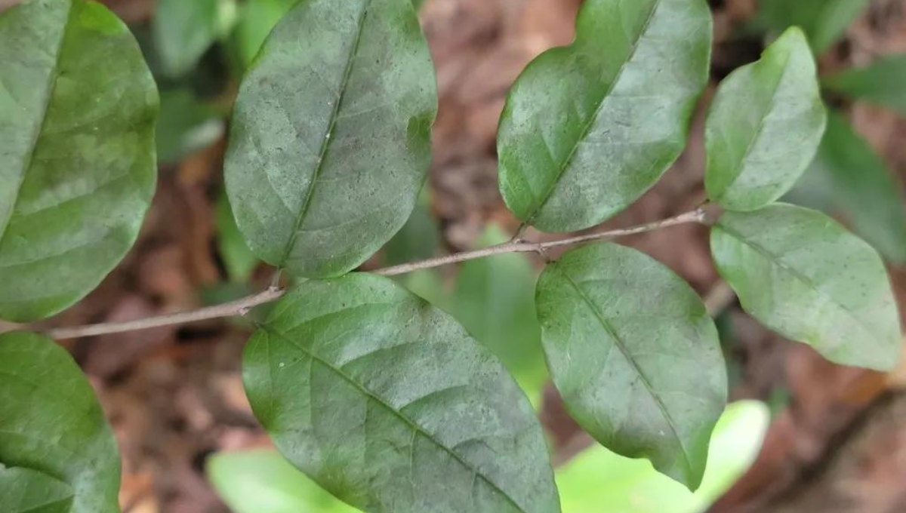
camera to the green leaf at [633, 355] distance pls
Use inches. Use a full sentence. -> The camera is separated from the green leaf at [633, 355] by 9.9 inches.
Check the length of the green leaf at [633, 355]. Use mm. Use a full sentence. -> The overall length of the green leaf at [633, 355] works out to 53 millimeters.
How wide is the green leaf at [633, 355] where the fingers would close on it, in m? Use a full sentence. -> Measured across, the green leaf at [633, 355] comes to 0.033 meters.
